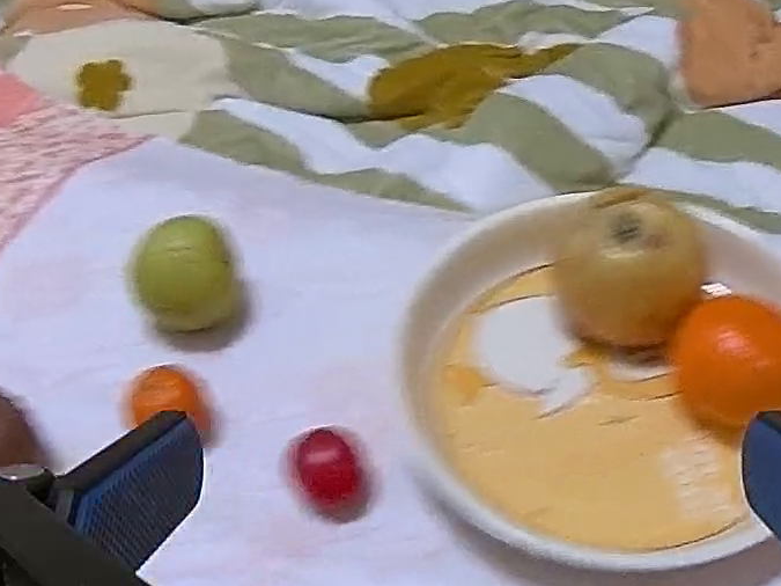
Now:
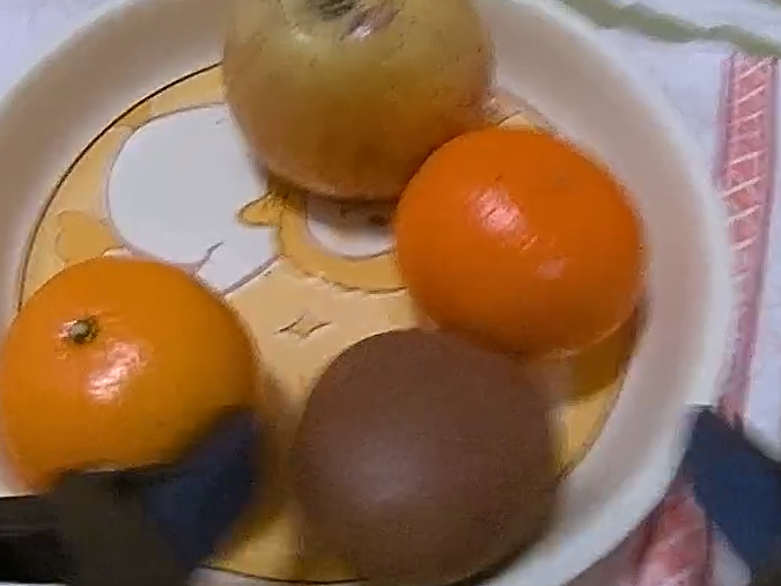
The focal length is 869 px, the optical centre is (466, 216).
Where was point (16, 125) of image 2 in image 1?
[421, 311]
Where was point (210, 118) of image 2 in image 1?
[532, 304]
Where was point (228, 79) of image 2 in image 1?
[559, 280]
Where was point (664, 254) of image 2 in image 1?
out of view
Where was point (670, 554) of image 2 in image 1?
out of view
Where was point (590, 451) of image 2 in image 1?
out of view
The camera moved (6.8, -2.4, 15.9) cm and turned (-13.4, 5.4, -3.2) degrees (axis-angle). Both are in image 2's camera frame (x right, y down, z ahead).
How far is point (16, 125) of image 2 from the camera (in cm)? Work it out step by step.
Same point in image 1: (421, 311)
Lens distortion: too large to triangulate
Depth ≈ 21.3 cm
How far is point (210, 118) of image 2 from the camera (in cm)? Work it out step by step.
Same point in image 1: (532, 304)
Lens distortion: too large to triangulate
Depth ≈ 24.8 cm
